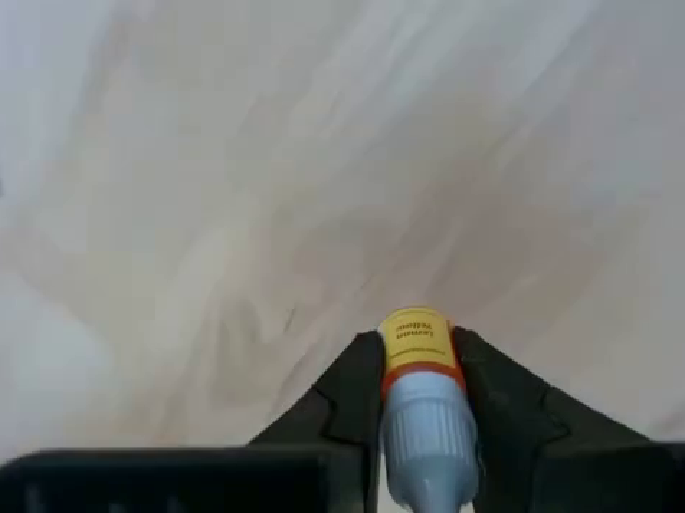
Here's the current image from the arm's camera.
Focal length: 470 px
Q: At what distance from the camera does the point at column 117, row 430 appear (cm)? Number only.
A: 15.9
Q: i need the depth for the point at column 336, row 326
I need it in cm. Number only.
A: 13.7
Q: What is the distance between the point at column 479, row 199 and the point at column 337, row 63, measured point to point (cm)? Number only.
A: 5.1
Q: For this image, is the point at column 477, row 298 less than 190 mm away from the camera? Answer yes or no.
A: Yes.
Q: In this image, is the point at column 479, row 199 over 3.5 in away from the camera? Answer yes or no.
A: Yes.
